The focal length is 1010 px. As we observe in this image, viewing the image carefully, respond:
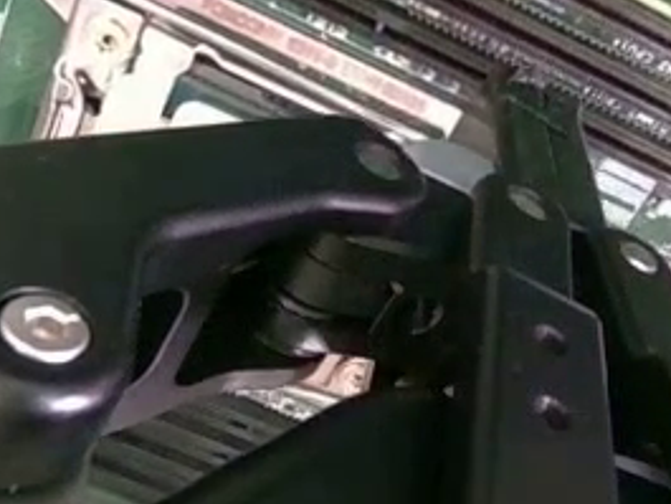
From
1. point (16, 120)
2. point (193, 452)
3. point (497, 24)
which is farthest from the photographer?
point (193, 452)

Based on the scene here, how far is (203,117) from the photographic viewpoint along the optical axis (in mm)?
179

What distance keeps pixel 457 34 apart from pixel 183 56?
1.86 inches

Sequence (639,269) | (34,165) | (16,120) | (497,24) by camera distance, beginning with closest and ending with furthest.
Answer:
1. (34,165)
2. (639,269)
3. (497,24)
4. (16,120)

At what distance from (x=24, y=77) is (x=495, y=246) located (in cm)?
11.2

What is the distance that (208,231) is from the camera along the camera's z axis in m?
0.097

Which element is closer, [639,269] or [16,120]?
[639,269]

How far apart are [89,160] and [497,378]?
42 mm

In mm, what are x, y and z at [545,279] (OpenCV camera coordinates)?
(23, 3, 108)

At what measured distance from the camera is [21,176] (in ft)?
0.295

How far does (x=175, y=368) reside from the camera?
10.5cm

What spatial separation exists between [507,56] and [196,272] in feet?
0.303

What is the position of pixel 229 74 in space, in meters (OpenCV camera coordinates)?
(-0.019, -0.032, 0.179)

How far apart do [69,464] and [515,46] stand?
4.54 inches

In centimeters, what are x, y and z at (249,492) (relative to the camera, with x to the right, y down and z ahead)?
(-0.6, 1.7, 7.5)

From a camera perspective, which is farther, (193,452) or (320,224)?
(193,452)

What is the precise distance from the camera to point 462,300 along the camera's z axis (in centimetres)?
10.2

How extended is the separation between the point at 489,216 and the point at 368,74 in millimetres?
68

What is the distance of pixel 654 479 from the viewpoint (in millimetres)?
92

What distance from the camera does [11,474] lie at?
76 millimetres

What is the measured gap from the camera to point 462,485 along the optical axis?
0.075m

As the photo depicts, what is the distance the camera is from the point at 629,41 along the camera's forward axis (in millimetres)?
167

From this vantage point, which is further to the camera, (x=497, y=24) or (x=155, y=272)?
(x=497, y=24)
